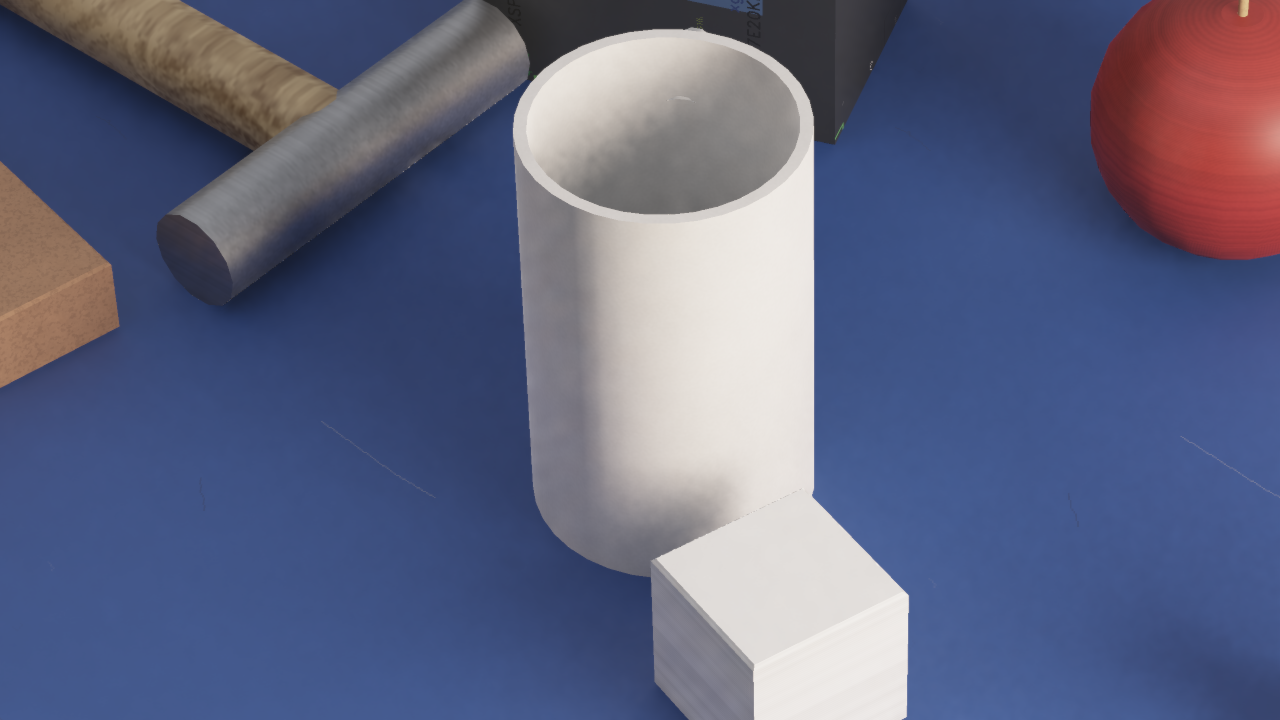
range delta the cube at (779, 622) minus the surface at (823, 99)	-17 centimetres.
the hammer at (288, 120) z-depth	125 centimetres.
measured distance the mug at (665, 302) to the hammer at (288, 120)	19 centimetres.
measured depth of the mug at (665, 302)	110 centimetres.
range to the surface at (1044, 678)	114 centimetres.
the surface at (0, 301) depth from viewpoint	121 centimetres.
